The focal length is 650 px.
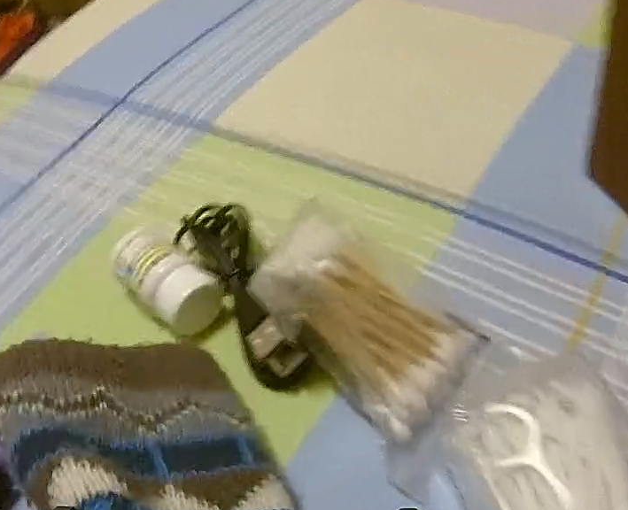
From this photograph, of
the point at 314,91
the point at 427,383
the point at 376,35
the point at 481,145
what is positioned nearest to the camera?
the point at 427,383

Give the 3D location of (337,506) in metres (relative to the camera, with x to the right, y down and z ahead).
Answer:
(0.009, 0.082, 0.209)

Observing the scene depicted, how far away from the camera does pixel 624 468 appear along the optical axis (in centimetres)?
18.0

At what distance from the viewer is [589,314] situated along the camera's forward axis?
0.252 meters

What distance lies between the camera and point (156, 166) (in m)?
0.343

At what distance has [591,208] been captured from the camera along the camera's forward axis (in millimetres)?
289

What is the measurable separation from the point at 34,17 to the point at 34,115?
2.489ft

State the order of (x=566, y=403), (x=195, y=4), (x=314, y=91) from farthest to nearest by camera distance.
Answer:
(x=195, y=4)
(x=314, y=91)
(x=566, y=403)

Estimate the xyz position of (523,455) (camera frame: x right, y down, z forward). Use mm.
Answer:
(65, 59, 190)

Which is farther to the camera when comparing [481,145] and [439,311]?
[481,145]

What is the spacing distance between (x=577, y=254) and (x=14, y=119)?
34.4 centimetres

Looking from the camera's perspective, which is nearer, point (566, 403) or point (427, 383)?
point (566, 403)

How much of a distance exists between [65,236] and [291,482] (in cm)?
17.6

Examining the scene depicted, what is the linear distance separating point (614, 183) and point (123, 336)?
0.752 ft

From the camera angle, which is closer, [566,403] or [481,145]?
[566,403]

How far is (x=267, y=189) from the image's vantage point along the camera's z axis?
32.0cm

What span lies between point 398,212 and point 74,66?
0.266 meters

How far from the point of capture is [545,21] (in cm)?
40.3

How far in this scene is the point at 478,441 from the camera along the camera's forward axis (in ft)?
0.649

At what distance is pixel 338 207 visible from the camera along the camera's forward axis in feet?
1.004

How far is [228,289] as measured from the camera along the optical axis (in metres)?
0.265

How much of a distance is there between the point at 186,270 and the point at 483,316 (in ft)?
0.386

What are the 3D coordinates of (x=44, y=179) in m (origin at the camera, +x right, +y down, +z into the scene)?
(-0.149, -0.046, 0.351)
